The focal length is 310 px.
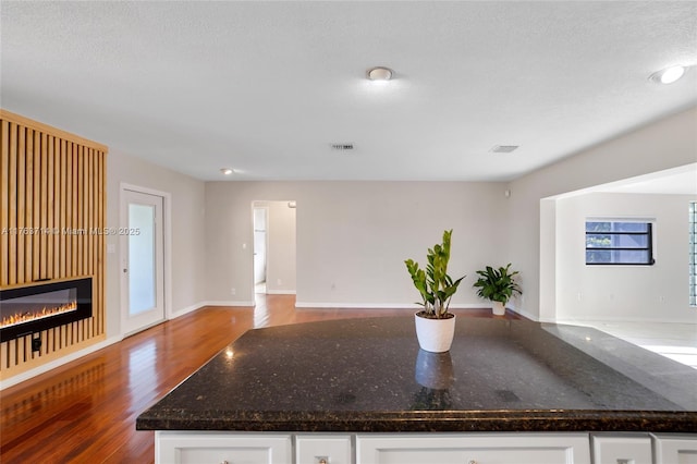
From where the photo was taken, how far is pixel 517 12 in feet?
4.79

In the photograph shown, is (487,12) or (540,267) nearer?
(487,12)

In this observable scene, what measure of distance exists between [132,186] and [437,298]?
14.9 feet

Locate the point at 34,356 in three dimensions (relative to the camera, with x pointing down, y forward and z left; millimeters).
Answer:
(1196, 2975, 3014)

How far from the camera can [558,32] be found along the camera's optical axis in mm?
1595

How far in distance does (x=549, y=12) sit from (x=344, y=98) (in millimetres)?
1333

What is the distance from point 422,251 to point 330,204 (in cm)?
197

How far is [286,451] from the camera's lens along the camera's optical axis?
83 centimetres

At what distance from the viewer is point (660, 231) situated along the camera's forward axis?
555cm

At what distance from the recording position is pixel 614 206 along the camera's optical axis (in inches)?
216

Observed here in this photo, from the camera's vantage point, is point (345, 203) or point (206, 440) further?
point (345, 203)

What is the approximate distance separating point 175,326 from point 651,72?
231 inches

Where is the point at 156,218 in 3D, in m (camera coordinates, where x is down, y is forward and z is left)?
(-0.21, 4.87, 3.02)

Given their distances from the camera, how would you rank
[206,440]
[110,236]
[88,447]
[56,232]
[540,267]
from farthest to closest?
[540,267] → [110,236] → [56,232] → [88,447] → [206,440]

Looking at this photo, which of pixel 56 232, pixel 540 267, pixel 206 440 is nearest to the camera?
pixel 206 440

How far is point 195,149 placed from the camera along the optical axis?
3.84 meters

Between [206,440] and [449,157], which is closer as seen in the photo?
[206,440]

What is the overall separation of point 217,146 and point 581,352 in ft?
12.5

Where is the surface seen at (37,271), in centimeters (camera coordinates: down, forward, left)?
(39, 302, 303)

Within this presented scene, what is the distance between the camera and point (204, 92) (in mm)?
2271

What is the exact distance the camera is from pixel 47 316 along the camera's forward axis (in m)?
3.08

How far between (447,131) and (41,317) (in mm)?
4388

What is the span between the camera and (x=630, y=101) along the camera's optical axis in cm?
238
